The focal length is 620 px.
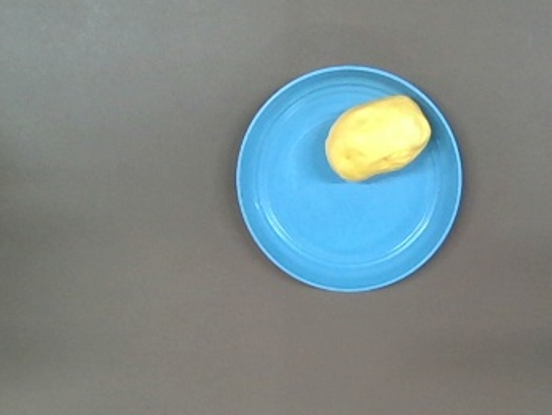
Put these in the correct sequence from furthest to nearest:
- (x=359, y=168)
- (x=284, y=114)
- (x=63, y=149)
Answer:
(x=63, y=149)
(x=284, y=114)
(x=359, y=168)

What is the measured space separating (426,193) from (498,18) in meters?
0.16

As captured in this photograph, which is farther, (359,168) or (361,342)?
(361,342)

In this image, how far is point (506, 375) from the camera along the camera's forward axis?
56.9cm

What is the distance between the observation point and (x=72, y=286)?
61.5cm

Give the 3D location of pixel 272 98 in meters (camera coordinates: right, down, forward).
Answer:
(-0.002, -0.092, 0.541)

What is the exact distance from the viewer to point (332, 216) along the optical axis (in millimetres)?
566

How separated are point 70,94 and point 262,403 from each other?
33.9cm

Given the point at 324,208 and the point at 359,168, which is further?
the point at 324,208

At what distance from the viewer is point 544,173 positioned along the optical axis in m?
0.54

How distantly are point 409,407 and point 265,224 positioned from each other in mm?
231

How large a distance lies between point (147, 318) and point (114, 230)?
0.296ft

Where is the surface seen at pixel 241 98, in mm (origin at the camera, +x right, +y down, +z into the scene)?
(-29, -95, 567)

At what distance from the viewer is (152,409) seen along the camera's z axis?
0.62 meters

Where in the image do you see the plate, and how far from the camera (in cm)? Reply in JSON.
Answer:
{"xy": [327, 219], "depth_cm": 56.7}

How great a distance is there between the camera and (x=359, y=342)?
0.58 metres

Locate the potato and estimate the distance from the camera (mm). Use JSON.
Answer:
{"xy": [377, 136], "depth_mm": 508}

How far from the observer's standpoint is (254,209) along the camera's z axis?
56.7 cm

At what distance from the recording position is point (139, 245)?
0.60 m
